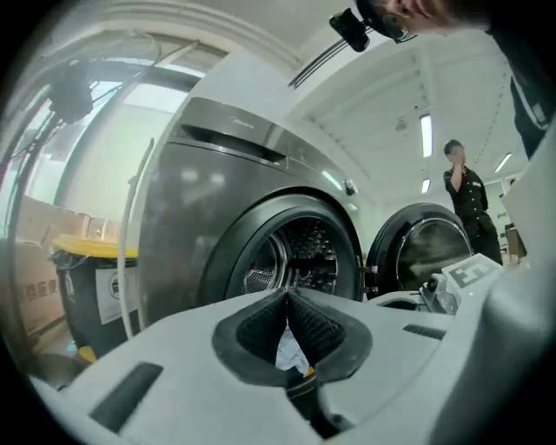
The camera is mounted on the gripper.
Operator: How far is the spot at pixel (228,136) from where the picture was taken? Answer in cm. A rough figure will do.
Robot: Approximately 18 cm.
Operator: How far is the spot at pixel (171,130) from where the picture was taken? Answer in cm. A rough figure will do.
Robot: Approximately 13 cm.
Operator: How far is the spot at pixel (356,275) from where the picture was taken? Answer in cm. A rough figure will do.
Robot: Approximately 37 cm.
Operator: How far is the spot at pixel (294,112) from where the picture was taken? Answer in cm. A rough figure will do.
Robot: Approximately 152 cm.
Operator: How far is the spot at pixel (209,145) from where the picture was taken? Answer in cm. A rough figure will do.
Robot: Approximately 16 cm.
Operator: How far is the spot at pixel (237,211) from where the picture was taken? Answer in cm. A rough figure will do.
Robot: Approximately 17 cm.
